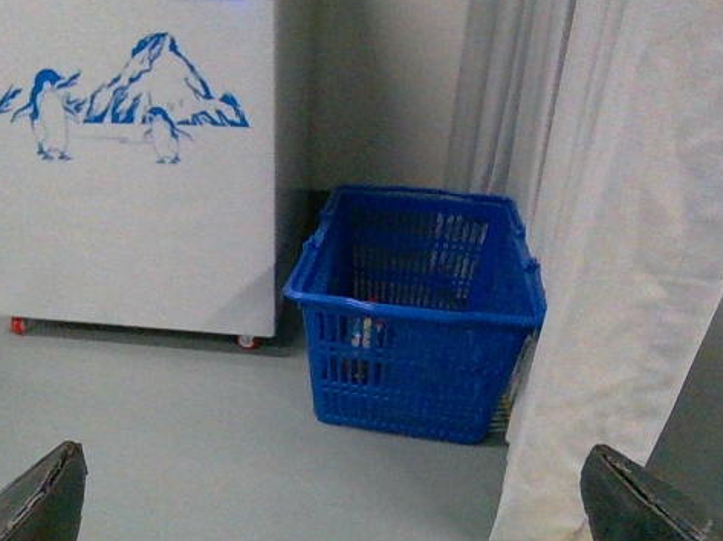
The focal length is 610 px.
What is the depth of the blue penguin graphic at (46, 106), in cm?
86.3
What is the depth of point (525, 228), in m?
0.871
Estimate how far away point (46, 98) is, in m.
0.836
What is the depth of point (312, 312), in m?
0.804
